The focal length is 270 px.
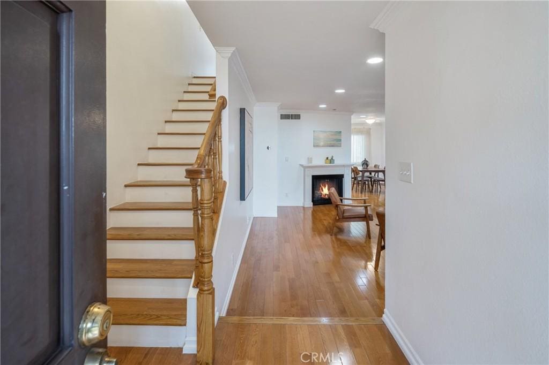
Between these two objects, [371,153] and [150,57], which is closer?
[150,57]

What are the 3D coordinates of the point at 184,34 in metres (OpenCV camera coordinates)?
(-1.50, -2.47, 4.43)

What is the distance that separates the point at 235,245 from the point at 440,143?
236 centimetres

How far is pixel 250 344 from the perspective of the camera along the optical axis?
177 cm

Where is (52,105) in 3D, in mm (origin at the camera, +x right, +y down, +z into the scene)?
(-352, -122, 422)

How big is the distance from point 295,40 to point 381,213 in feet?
6.73

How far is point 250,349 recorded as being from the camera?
1.72m

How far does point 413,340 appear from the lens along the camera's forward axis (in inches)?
62.0

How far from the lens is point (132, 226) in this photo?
7.86ft

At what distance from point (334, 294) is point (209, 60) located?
5442 millimetres

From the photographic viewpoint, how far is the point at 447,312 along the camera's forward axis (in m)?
1.26

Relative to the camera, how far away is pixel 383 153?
10914mm

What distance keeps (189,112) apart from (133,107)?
993 mm

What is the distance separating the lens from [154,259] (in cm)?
217

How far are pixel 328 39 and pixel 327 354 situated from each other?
2.47 meters

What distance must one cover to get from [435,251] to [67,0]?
5.33 ft

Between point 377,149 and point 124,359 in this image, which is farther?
point 377,149

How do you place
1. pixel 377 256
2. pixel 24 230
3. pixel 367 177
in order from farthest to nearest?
pixel 367 177
pixel 377 256
pixel 24 230

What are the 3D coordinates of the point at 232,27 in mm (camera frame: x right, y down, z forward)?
(-333, -1249, 2131)

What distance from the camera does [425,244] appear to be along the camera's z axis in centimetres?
146

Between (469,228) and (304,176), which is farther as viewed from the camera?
(304,176)

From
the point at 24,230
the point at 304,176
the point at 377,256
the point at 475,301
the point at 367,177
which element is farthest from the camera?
the point at 367,177

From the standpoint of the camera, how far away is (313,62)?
3006 mm
